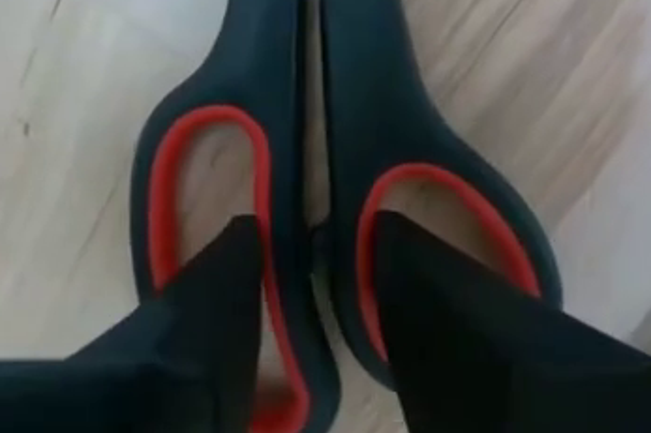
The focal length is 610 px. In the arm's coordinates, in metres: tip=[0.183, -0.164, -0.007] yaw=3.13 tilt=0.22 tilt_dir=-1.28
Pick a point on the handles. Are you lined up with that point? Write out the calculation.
Handles: at (284, 149)
Where the gripper would land: (315, 240)
Error right in the picture ≈ -0.005 m
Error up in the picture ≈ 0.017 m
Picture right, in the arm's axes = (cos(yaw), sin(yaw)) = (cos(3.13), sin(3.13)) = (-1.000, 0.012)
Picture up, in the arm's axes = (-sin(yaw), cos(yaw)) = (-0.012, -1.000)
Move = error right × picture right + error up × picture up = -0.005 × (-1.000, 0.012) + 0.017 × (-0.012, -1.000) = (0.005, -0.017) m
Goal = tip + move = (0.183, -0.164) + (0.005, -0.017) = (0.188, -0.181) m
Length of the move = √(0.005² + (-0.017)²) = 0.018 m
Lined up (within 0.02 m)? 0.018 < 0.02, so yes
